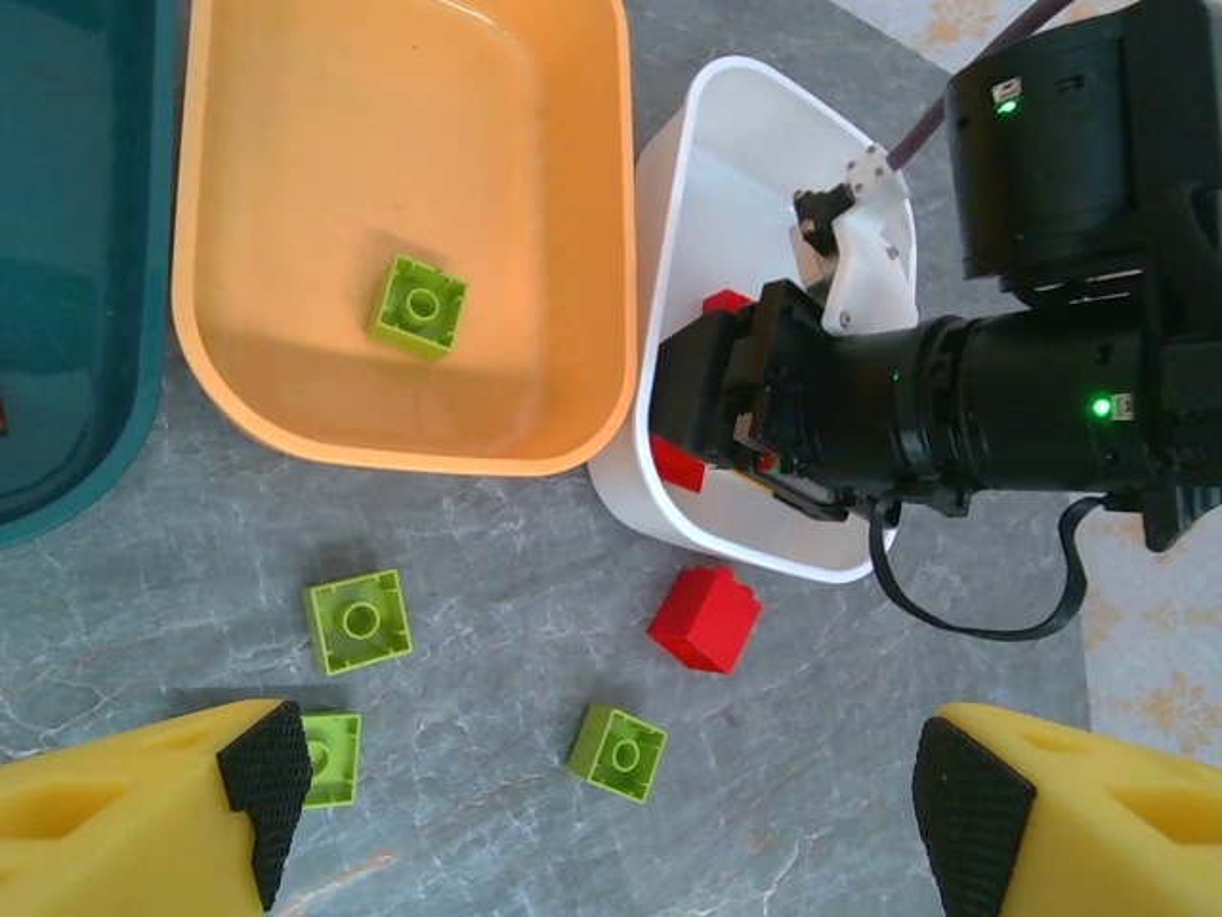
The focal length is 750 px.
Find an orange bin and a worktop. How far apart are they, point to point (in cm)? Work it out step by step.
Orange bin: at (573, 249), depth ≈ 34.1 cm
Worktop: at (497, 574), depth ≈ 32.8 cm
Gap across the image ≈ 14.9 cm
Depth gap = 34.1 - 32.8 = 1.3 cm
Straight-line distance = √(gap across the image² + depth gap²) = √(14.9² + 1.3²) = 15.0 cm
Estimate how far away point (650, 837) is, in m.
0.35
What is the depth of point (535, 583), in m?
0.34
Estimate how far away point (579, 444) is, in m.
0.29
